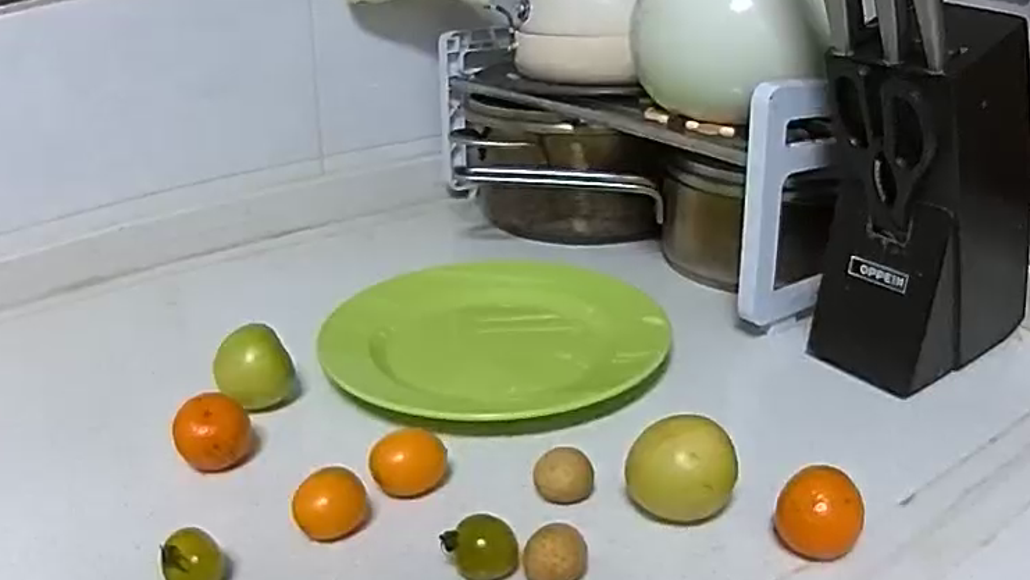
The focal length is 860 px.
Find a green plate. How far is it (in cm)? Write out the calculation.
Location: (489, 337)
Opposite edges: (317, 341), (670, 341)
Apparent span = 670 − 317 = 353 px
Real span ≈ 21.8 cm
Depth = focal length × real span / apparent span = 860 × 21.8 / 353 = 53.1 cm
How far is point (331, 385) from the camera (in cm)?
51.1
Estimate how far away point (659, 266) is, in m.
0.678
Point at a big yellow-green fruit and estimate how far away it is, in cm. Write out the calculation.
Location: (683, 469)
Opposite edges: (626, 468), (737, 468)
Apparent span = 737 − 626 = 111 px
Real span ≈ 5.0 cm
Depth = focal length × real span / apparent span = 860 × 5.0 / 111 = 38.7 cm
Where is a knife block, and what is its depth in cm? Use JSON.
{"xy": [915, 299], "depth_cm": 46.6}
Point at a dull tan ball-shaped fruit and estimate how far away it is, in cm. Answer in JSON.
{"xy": [559, 474], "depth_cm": 40.0}
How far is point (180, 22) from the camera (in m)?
0.639
